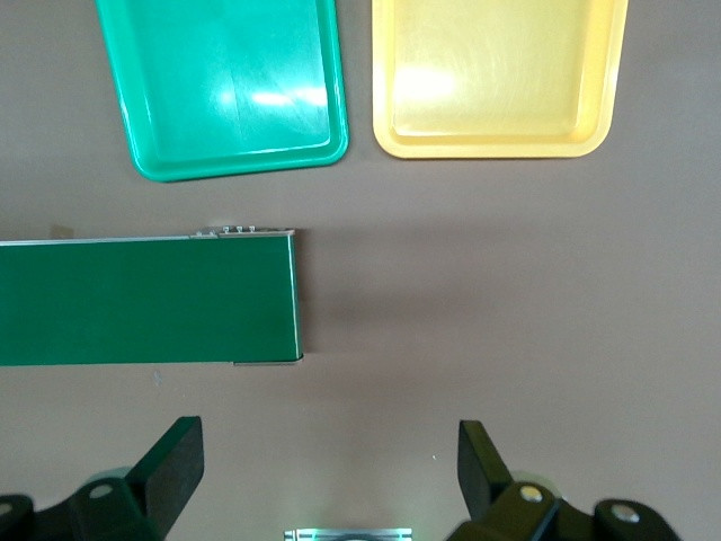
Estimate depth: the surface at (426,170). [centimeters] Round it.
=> 53 centimeters
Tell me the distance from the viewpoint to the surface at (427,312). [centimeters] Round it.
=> 57 centimeters
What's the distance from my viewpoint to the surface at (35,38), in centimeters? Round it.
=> 49 centimeters
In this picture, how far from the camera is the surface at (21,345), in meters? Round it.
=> 0.51 meters
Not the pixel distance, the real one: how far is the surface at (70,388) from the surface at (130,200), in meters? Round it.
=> 0.29 meters
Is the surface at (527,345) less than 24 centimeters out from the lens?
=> No
